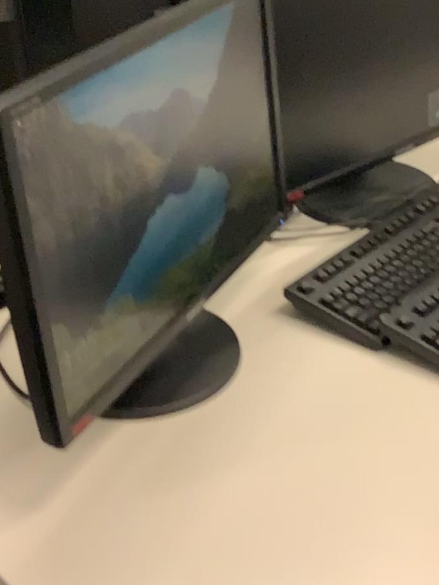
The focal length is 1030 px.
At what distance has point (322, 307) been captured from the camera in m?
1.36

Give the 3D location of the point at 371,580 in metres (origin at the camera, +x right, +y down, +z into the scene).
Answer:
(0.14, 0.27, 0.99)

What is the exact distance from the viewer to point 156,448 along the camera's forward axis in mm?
1172

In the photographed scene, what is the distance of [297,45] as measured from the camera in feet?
4.69

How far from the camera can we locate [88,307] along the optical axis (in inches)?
42.4

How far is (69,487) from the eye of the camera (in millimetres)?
1127

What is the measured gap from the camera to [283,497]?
43.2 inches

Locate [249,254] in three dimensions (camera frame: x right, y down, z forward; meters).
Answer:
(0.04, -0.05, 1.46)

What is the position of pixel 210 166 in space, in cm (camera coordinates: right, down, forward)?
(-1, -16, 128)

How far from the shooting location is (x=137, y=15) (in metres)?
1.72

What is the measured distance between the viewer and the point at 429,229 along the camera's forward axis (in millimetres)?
1508

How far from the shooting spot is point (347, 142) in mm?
1545
